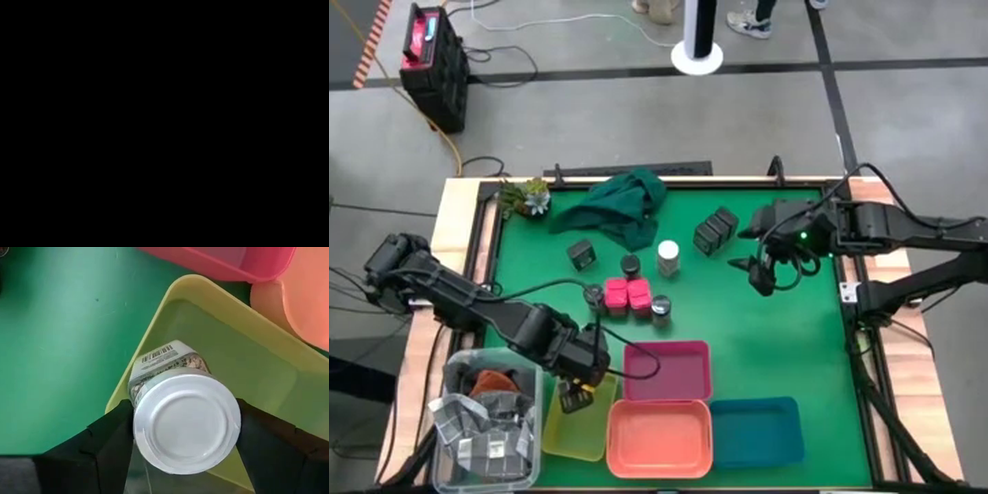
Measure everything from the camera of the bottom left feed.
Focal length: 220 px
Let me know the depth of the yellow tray at (262, 363). Round it. 0.24 meters
farther from camera: the spot at pixel (3, 374) than the white-lidded jar at (186, 418)? Reply YES or NO. YES
Answer this for the image: the spot at pixel (232, 432) closer to the camera than the spot at pixel (293, 268)? Reply YES or NO. YES
